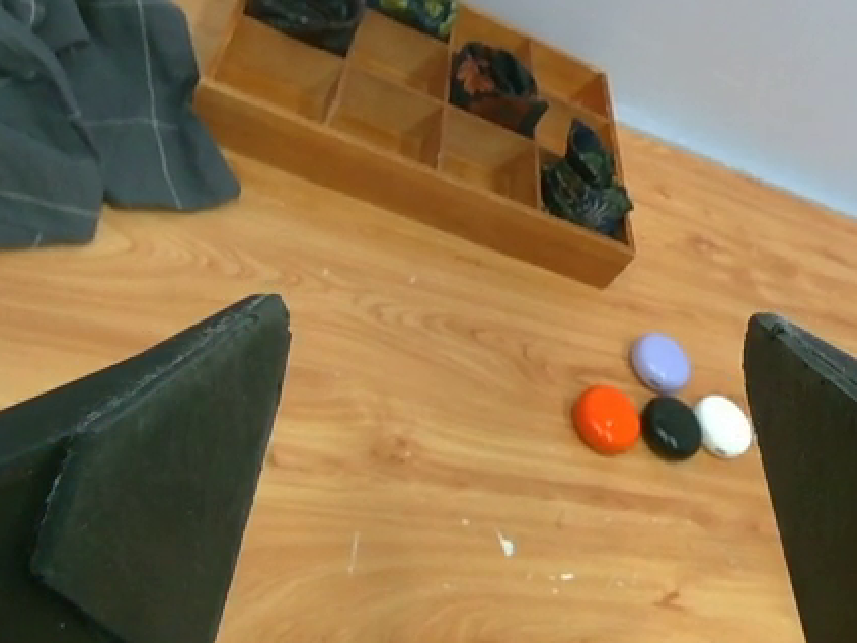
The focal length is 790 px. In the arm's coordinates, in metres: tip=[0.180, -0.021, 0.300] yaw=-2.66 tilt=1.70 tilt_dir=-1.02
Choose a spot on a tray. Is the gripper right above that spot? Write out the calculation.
Tray: at (466, 189)
Going straight down, the gripper lands: below the image
Offset right in the image ~ 0.087 m
Offset up in the image ~ 0.350 m
Image right, in the arm's axes = (cos(yaw), sin(yaw)) = (cos(-2.66), sin(-2.66)) = (-0.886, -0.463)
Image up, in the arm's axes = (-sin(yaw), cos(yaw)) = (0.463, -0.886)
Move = offset right * image right + offset up * image up = 0.087 * (-0.886, -0.463) + 0.350 * (0.463, -0.886) = (0.085, -0.350) m
Goal = tip + move = (0.180, -0.021) + (0.085, -0.350) = (0.265, -0.371) m
Distance to move = sqrt(0.085**2 + (-0.350)**2) = 0.360 m
Lined up (within 0.02 m)? 0.360 >= 0.02, so no
